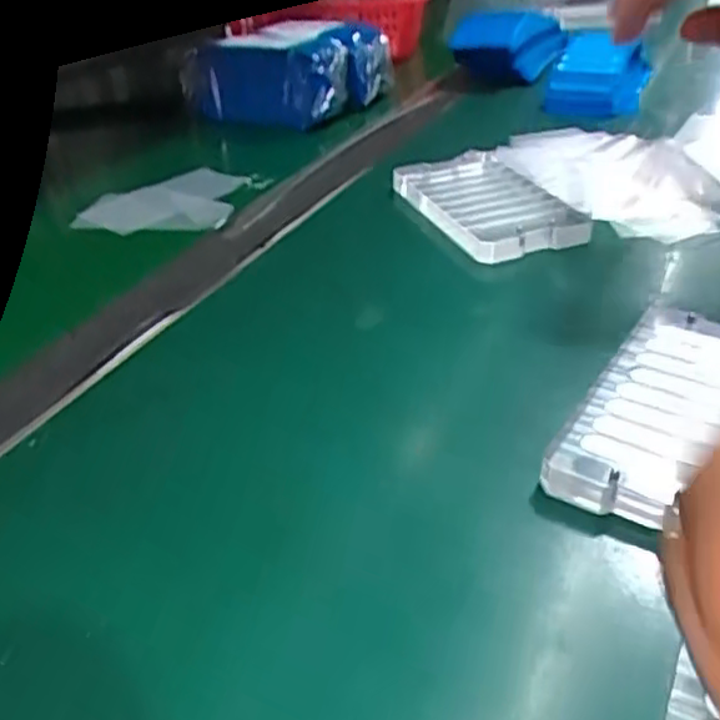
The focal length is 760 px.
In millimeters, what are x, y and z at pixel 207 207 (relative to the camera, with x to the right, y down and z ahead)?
(-95, -95, 470)

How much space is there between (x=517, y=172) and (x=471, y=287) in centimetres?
12.0

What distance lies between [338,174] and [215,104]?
177 millimetres

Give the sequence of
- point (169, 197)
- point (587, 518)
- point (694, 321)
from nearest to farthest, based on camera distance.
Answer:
point (587, 518)
point (694, 321)
point (169, 197)

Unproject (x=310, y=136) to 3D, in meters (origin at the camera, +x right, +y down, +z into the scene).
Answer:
(-0.040, -0.179, 0.607)

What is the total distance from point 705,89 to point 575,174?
0.829 feet

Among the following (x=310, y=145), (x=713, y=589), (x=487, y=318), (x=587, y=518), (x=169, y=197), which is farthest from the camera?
(x=310, y=145)

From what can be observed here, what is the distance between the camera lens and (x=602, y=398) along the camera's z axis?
28.3 centimetres

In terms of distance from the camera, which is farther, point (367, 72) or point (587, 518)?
point (367, 72)

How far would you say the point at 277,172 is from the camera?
64.2 cm

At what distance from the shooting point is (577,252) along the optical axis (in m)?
0.405

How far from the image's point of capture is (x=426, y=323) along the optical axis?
35.8cm

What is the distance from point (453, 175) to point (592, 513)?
0.274 meters

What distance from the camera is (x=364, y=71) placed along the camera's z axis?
62.9 centimetres

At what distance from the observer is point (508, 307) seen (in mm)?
362

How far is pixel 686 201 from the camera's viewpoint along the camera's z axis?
1.445 ft

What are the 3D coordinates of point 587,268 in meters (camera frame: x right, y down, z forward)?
(0.119, -0.048, 0.396)

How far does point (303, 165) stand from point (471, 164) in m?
0.186

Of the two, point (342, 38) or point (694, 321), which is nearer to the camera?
point (694, 321)

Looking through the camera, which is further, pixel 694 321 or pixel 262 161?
pixel 262 161

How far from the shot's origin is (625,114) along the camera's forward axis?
0.595m

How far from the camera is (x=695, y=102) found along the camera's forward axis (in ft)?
2.208
